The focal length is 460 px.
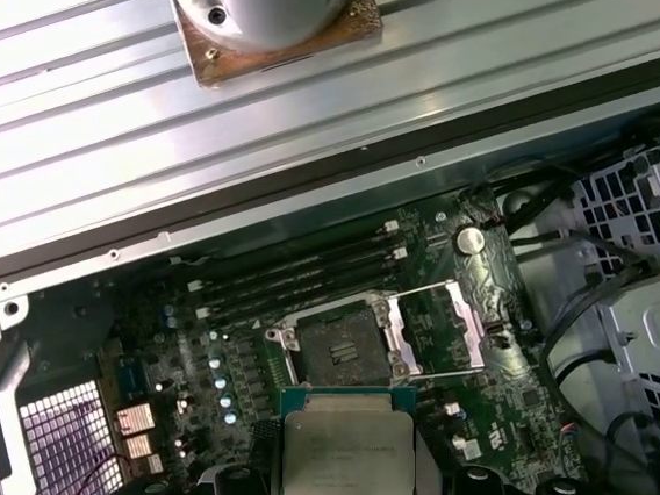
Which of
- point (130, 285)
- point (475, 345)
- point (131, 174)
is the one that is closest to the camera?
point (475, 345)

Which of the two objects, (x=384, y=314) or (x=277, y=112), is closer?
(x=384, y=314)

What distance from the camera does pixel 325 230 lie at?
0.345 m

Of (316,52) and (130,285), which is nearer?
(130,285)

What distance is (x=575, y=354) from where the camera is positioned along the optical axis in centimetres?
35.2

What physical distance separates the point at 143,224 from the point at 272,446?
4.41 inches

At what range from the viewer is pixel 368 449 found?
148mm

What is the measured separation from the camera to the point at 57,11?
15.22 inches

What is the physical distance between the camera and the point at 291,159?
1.237 ft

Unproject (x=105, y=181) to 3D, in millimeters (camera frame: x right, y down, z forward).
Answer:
(-184, -54, 374)

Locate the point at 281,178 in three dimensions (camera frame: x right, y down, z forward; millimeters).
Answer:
(-21, -29, 197)

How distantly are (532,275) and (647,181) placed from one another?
10.5 centimetres

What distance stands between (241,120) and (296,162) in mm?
57

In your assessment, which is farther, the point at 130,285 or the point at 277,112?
the point at 277,112

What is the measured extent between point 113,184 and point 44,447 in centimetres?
21.3

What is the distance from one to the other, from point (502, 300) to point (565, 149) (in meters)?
0.115

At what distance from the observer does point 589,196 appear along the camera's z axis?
0.341m

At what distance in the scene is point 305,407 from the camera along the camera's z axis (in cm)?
15.0

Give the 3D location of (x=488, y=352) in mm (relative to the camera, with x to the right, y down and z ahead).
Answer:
(116, 77, 339)

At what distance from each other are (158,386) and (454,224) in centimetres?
24.6

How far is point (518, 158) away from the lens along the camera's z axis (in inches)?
12.08

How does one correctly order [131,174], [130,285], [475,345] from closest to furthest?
[475,345] → [130,285] → [131,174]

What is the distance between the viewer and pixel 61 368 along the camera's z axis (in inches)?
9.92
